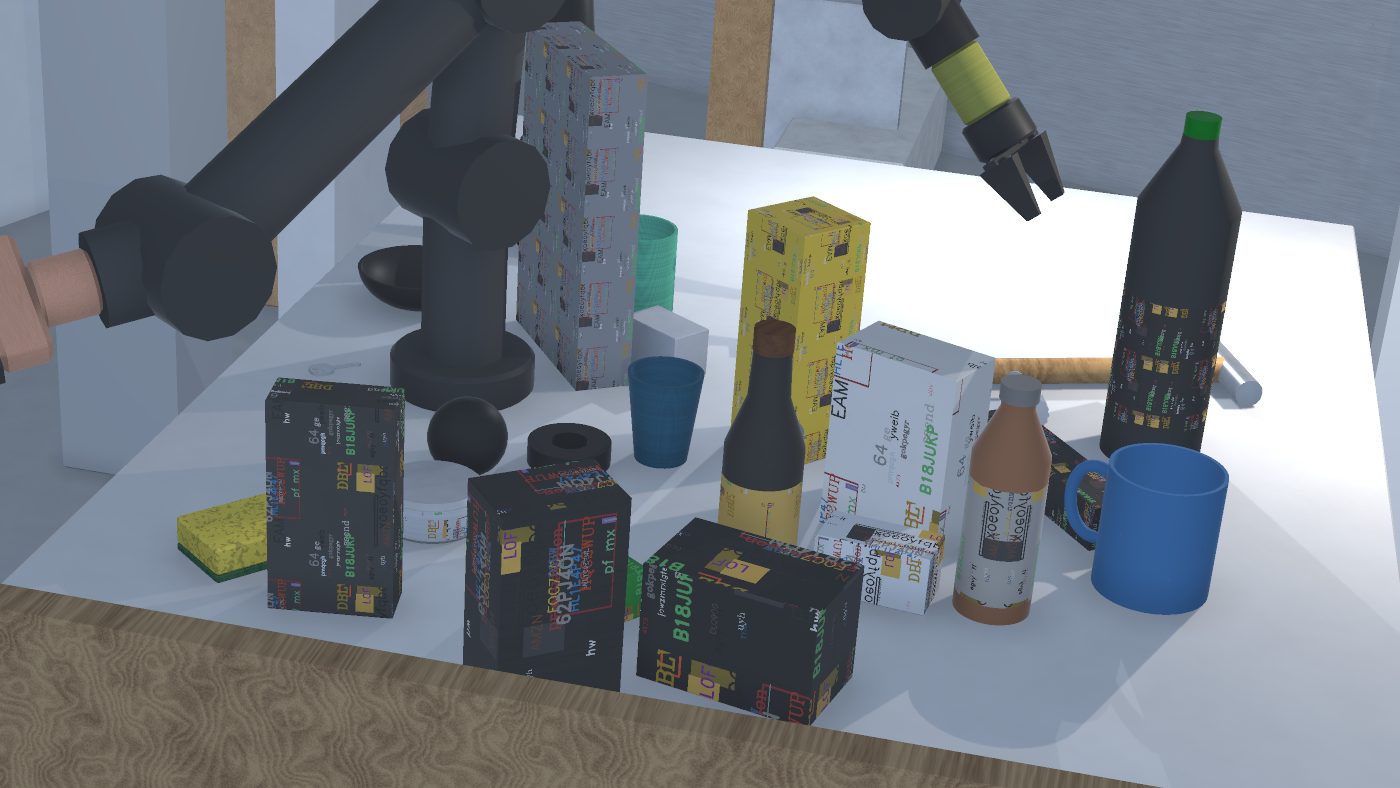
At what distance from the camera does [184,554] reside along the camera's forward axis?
1.74m

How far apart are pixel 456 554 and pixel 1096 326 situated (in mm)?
807

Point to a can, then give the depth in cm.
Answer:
[435,501], 176.9 cm

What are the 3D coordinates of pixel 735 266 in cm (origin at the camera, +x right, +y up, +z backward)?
(3.7, 13.3, -237.0)

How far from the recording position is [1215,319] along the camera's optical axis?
193.6 cm

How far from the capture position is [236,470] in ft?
6.14

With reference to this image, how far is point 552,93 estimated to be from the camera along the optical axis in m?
2.03

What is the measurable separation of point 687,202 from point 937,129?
2.62 m

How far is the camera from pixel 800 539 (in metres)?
1.83

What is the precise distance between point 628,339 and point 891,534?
16.20 inches

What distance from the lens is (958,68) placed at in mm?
2145

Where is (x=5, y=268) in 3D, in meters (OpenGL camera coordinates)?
(-0.516, 0.093, -1.690)

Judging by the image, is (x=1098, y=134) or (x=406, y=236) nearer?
(x=406, y=236)

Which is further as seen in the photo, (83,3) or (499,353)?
(83,3)

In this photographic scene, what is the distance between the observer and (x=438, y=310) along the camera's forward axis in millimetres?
1988

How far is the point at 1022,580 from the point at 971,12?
11.700 ft

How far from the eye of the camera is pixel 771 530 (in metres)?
1.66

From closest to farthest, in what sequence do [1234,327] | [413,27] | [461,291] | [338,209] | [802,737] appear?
[802,737] → [413,27] → [461,291] → [1234,327] → [338,209]
